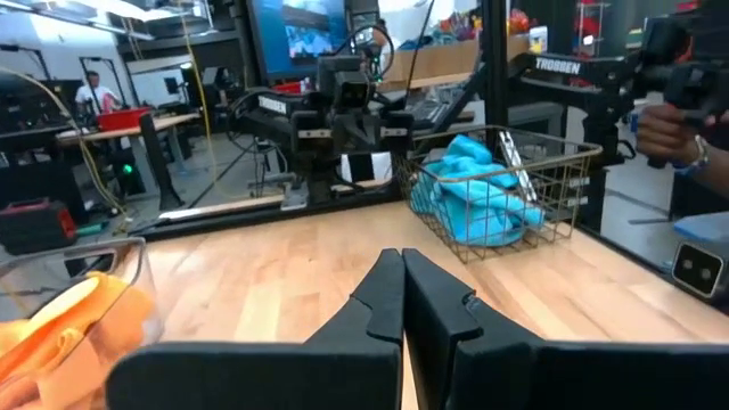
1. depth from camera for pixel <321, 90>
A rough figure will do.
roughly 24 inches
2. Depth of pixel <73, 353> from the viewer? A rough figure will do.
roughly 11 inches
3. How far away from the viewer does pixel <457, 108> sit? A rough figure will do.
roughly 28 inches
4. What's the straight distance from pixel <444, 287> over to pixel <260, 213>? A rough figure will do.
roughly 27 inches
